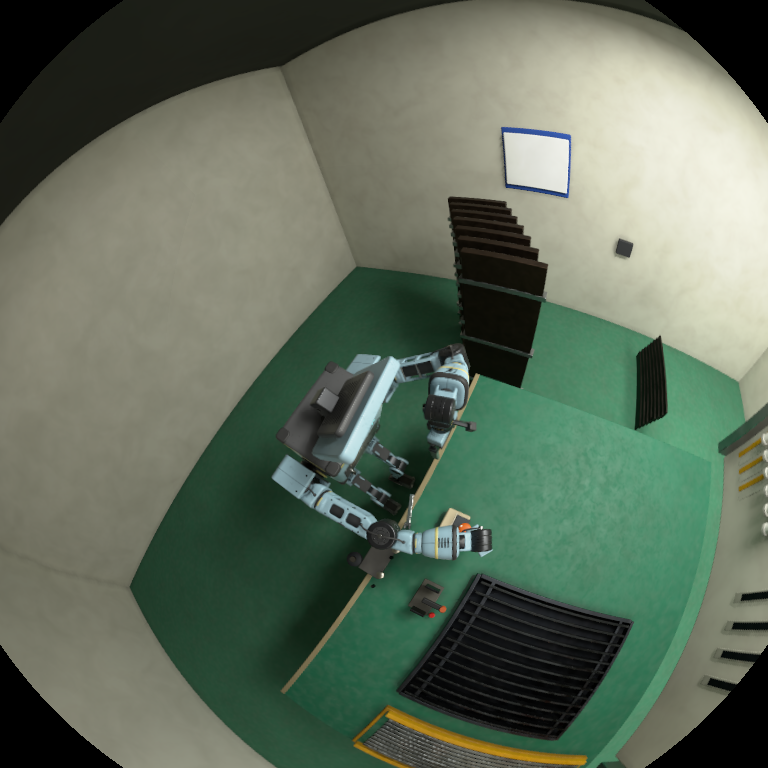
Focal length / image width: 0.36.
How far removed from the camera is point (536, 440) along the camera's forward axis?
3.747 feet

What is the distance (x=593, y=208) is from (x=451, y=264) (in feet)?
5.842

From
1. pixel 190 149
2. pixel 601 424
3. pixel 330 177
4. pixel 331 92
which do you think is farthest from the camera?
pixel 330 177

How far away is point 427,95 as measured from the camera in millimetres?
1471

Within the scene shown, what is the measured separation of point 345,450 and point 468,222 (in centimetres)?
152.1

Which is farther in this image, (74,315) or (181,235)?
(181,235)

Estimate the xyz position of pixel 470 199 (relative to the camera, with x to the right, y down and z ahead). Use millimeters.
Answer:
(620, -1323, 1638)

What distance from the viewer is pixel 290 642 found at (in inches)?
55.96

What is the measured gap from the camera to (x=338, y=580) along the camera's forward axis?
5.549 feet

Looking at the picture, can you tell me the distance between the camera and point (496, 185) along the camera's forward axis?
1970 mm

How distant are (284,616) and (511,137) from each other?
4.247 metres

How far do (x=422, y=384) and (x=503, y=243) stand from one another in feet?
4.872

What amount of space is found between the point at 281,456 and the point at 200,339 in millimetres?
1403

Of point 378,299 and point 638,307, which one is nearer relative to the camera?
point 638,307

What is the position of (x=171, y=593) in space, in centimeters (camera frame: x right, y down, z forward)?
(-223.5, 220.4, 173.1)

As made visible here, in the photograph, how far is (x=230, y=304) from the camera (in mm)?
2489

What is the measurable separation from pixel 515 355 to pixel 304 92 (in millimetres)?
3426

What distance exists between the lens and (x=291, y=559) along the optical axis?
1.844 meters

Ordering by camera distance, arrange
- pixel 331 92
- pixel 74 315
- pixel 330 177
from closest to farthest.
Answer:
pixel 74 315 → pixel 331 92 → pixel 330 177

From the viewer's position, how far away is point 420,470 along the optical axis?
6.742 feet

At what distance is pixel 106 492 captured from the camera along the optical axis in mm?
1631

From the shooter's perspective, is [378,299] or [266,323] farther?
[378,299]

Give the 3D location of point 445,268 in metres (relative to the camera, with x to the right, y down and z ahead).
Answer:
(0.750, -1.408, 3.158)
